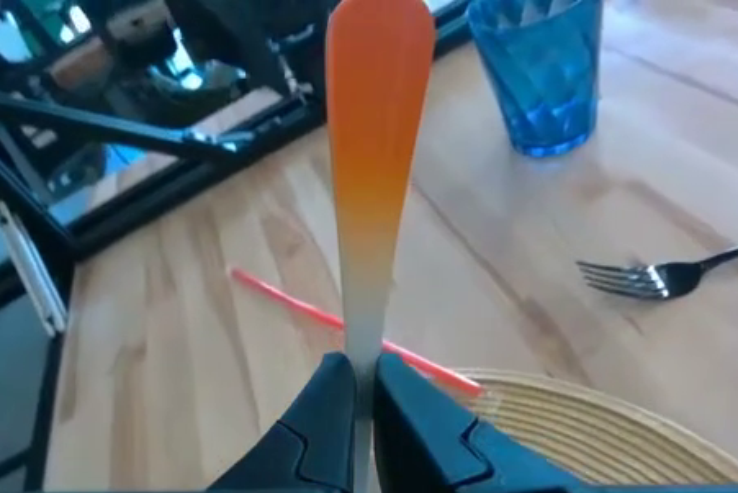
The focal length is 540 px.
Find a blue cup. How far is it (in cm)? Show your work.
Pixel: (537, 35)
Edges: (490, 78), (596, 78)
Apparent size = 596 - 490 = 106 px
True size: about 7.2 cm
Distance from the camera = focal length * true size / apparent size = 540 * 7.2 / 106 = 36.7 cm
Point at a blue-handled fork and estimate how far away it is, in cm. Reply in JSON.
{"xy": [660, 280], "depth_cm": 30.4}
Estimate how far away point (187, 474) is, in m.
0.361
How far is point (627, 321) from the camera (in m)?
0.301
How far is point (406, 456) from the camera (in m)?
0.079
